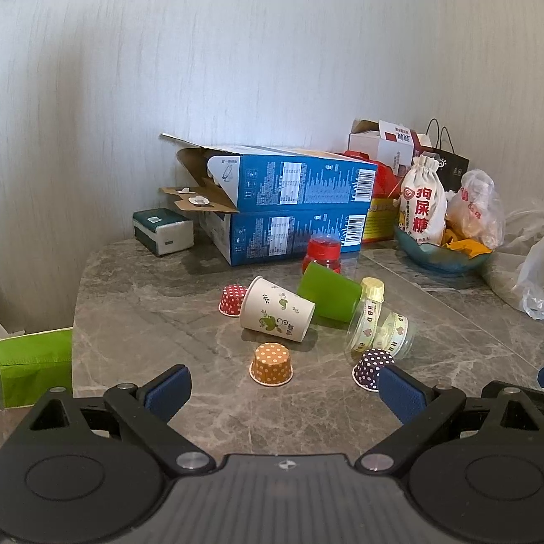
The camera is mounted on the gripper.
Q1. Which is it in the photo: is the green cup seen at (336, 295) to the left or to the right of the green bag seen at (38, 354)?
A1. right

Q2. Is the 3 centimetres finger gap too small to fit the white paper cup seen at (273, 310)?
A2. yes

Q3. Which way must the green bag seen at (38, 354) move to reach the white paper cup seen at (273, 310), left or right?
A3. right

